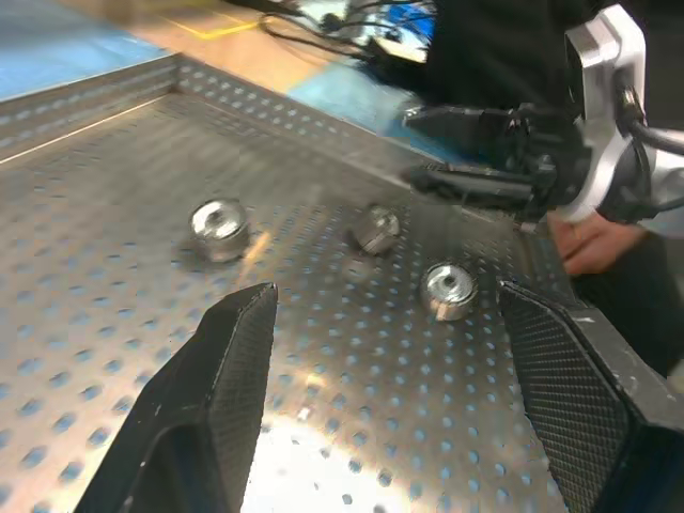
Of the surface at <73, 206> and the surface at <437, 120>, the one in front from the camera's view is the surface at <73, 206>.
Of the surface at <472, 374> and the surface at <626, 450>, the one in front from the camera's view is the surface at <626, 450>.
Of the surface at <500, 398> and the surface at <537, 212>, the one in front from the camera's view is the surface at <500, 398>.
